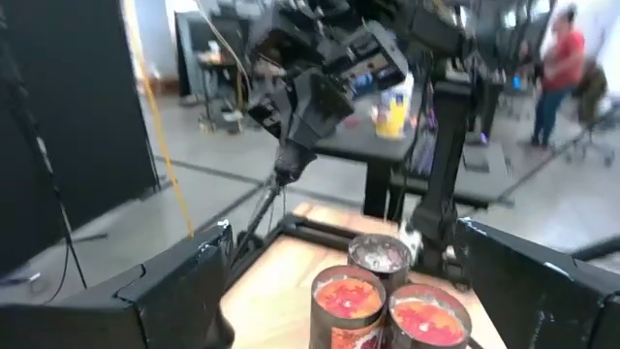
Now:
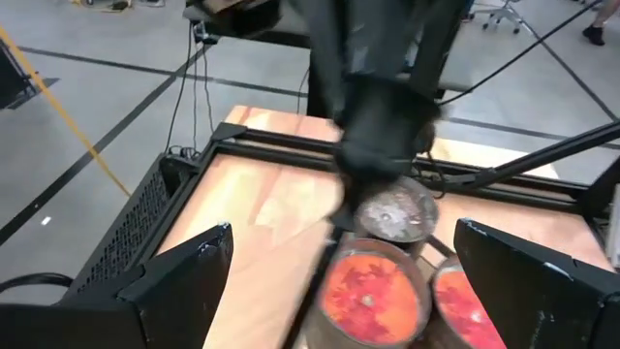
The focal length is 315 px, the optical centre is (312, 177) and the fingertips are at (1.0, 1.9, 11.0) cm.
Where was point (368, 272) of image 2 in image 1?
[353, 290]
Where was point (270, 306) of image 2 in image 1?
[293, 318]
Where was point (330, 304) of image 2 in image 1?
[322, 302]
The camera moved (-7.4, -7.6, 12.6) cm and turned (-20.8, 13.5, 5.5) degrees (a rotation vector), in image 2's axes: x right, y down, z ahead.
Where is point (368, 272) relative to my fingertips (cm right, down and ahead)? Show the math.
In image 1: (353, 290)
Lens distortion: small
Corrected for the turn = (353, 290) rotated by (20.8, -13.5, -5.5) degrees = (282, 170)
Shift in y = 170 − 272 = -102 px
Pixels from centre = 170 − 177 = -7 px
Depth = (focal length × move down − pixels from centre × move ahead) ÷ shift = (315 × (-7.6) − (-7) × 12.6) ÷ (-102) = (-2394 − (-88.2)) ÷ (-102) = -2305.8 ÷ (-102) = 22.6 cm
Right of the camera = (x − centre x) × depth ÷ focal length = (368 − 312) × 22.6 ÷ 315 = 4.0 cm
Down from the camera = (y − centre y) × depth ÷ focal length = (272 − 177) × 22.6 ÷ 315 = 6.8 cm
From the fingertips = (right, down, depth) − fingertips = (4.0, 6.8, 22.6) − (1.0, 1.9, 11.0) = (3.0, 4.9, 11.6) cm
Between the fingers? no
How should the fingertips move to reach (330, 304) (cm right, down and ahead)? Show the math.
In image 1: (322, 302)
Lens distortion: small
Corrected for the turn = (322, 302) rotated by (20.8, -13.5, -5.5) degrees = (254, 184)
Shift in y = 184 − 304 = -120 px
Pixels from centre = 184 − 177 = 7 px
Depth = (focal length × move down − pixels from centre × move ahead) ÷ shift = (315 × (-7.6) − 7 × 12.6) ÷ (-120) = (-2394 − 88.2) ÷ (-120) = -2482.2 ÷ (-120) = 20.7 cm
Right of the camera = (x − centre x) × depth ÷ focal length = (330 − 312) × 20.7 ÷ 315 = 1.2 cm
Down from the camera = (y − centre y) × depth ÷ focal length = (304 − 177) × 20.7 ÷ 315 = 8.3 cm
From the fingertips = (right, down, depth) − fingertips = (1.2, 8.3, 20.7) − (1.0, 1.9, 11.0) = (0.2, 6.4, 9.7) cm
Between the fingers? no
